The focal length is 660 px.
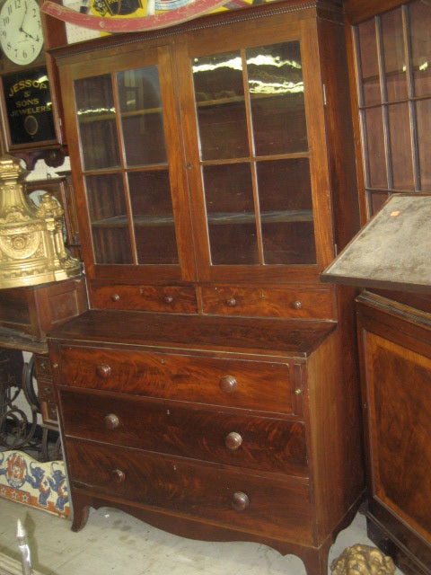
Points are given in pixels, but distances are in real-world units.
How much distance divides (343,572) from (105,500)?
1.11 meters

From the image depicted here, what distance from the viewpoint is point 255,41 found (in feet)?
7.83

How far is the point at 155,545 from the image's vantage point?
9.30 ft

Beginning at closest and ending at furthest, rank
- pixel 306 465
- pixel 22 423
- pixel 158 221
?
pixel 306 465 → pixel 158 221 → pixel 22 423

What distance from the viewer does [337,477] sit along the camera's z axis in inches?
100.0

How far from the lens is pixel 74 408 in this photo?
2.85m

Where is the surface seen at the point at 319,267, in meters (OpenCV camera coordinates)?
(0.39, -0.08, 2.48)

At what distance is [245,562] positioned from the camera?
8.76 feet

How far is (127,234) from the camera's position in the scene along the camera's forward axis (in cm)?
287

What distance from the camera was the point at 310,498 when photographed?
235 centimetres

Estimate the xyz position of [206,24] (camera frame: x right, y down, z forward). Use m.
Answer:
(-0.04, -0.98, 2.45)

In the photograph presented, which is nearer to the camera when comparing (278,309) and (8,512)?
(278,309)

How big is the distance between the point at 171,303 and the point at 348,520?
1.16m

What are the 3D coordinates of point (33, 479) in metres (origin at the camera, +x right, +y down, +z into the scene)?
(-0.86, 0.91, 3.11)

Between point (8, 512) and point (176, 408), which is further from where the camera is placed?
point (8, 512)

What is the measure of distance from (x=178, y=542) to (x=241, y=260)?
4.14 feet

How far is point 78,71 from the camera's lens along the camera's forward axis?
9.09 ft

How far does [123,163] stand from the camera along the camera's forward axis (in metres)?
2.77

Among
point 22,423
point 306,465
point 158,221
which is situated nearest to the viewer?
point 306,465

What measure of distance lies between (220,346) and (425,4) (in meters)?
1.36

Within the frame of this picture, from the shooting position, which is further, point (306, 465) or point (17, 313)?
point (17, 313)

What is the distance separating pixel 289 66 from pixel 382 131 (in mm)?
442

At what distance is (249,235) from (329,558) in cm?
133
